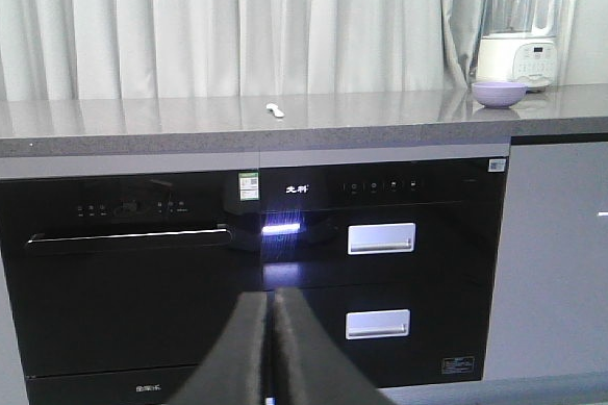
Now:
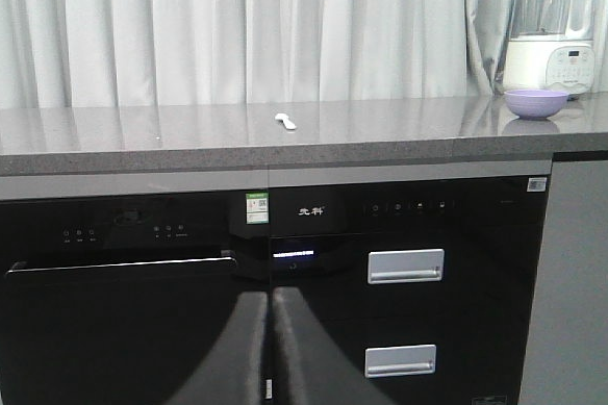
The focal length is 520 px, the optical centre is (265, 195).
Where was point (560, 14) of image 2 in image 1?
[526, 13]
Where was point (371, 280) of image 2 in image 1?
[351, 251]
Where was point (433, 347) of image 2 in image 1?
[407, 312]
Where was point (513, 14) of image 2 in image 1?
[485, 13]
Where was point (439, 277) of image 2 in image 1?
[411, 248]
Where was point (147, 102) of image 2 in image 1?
[148, 95]
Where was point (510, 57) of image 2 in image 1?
[481, 53]
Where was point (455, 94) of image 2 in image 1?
[432, 87]
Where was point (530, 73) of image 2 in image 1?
[499, 67]
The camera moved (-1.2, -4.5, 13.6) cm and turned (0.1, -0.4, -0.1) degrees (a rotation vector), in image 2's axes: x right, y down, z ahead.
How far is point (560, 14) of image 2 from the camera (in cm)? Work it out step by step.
In image 1: (526, 13)
Lens distortion: small
Without the rotation = (526, 13) rotated by (-0.1, 0.4, 0.1) degrees = (531, 14)
Shift in x = 531 - 560 = -29 px
Pixels from centre = 531 - 265 = 266 px
Depth = (focal length × move right - pixels from centre × move ahead) / shift = (520 × (-1.2) - 266 × 13.6) / (-29) = (-624 - 3617.6) / (-29) = -4241.6 / (-29) = 146.3 cm
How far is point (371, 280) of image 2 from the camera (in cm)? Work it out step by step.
In image 1: (351, 251)
Lens distortion: small
Without the rotation = (351, 251) rotated by (-0.1, 0.4, 0.1) degrees = (355, 252)
Shift in y = 252 - 280 = -28 px
Pixels from centre = 252 - 195 = 57 px
Depth = (focal length × move down - pixels from centre × move ahead) / shift = (520 × (-4.5) - 57 × 13.6) / (-28) = (-2340 - 775.2) / (-28) = -3115.2 / (-28) = 111.3 cm
